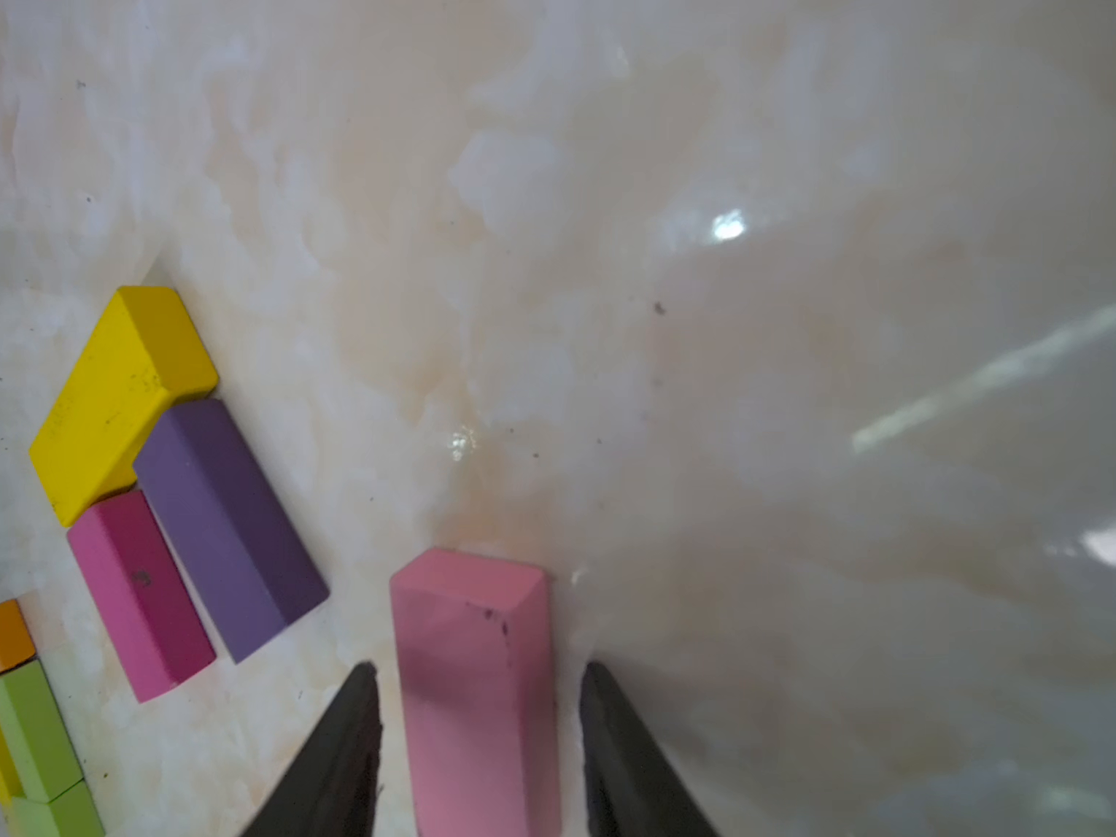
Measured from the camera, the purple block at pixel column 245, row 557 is 12.1 cm away.
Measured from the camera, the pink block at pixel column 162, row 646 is 15.4 cm away.
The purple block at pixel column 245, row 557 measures 3.1 cm across.
